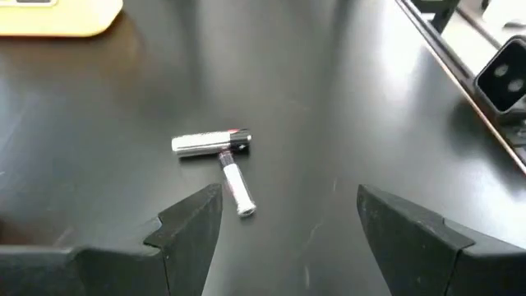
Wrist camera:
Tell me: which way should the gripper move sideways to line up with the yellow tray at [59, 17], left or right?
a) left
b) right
a
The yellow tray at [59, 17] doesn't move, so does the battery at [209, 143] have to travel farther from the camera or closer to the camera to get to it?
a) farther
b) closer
a
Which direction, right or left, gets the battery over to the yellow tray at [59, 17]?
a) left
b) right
a
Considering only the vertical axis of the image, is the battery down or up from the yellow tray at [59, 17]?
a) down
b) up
a
